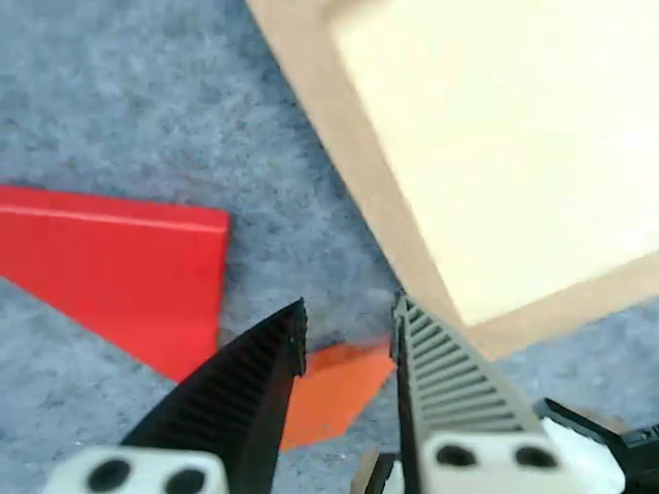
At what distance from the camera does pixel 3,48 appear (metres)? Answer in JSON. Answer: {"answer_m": 0.083}
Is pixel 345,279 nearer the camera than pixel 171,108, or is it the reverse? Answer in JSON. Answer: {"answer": "pixel 171,108"}
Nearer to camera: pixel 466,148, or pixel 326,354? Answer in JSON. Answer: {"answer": "pixel 466,148"}
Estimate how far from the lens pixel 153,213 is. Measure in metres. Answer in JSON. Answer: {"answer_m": 0.103}
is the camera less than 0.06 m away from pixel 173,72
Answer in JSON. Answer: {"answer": false}
